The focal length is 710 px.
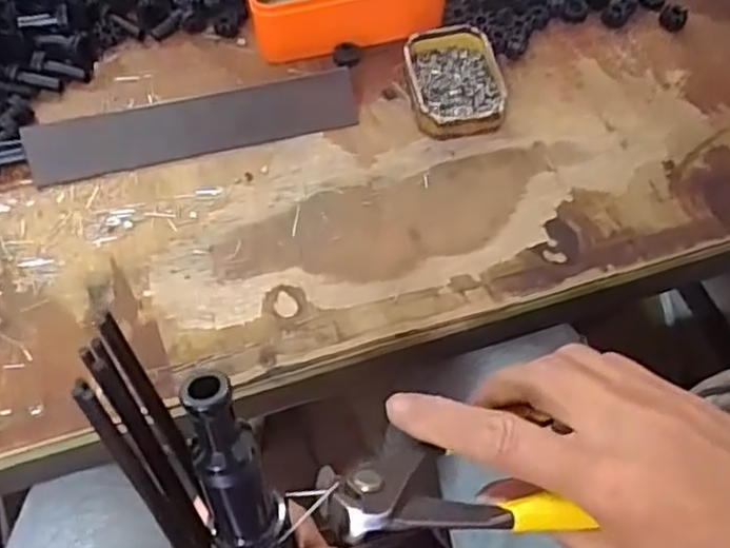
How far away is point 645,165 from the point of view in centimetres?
46.0

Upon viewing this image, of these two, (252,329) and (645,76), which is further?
(645,76)

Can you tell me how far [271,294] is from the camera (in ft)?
1.389

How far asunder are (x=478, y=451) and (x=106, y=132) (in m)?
0.341

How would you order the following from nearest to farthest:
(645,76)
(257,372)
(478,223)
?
(257,372), (478,223), (645,76)

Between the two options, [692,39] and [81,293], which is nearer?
[81,293]

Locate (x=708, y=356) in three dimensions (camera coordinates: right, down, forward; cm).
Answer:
(49.9, 12.0, 103.4)

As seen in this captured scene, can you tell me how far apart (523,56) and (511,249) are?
0.167 m

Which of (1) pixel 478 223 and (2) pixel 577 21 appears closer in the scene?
(1) pixel 478 223

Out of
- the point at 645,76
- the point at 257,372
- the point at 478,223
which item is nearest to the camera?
the point at 257,372

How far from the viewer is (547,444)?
0.779ft

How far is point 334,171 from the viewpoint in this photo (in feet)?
1.542

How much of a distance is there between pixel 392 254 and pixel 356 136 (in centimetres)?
9.6

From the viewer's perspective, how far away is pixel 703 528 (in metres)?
0.221

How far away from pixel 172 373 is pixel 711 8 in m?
0.466

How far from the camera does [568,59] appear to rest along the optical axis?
1.676 feet

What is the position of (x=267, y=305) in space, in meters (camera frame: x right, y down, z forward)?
(-0.058, 0.018, 0.419)

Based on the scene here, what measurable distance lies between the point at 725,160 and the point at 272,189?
293 millimetres

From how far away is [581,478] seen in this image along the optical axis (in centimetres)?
23.1

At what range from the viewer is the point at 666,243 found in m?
0.428

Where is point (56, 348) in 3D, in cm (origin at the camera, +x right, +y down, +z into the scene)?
(-17.7, 4.3, 40.8)

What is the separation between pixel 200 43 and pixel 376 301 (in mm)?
258

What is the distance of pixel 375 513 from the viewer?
0.221 metres
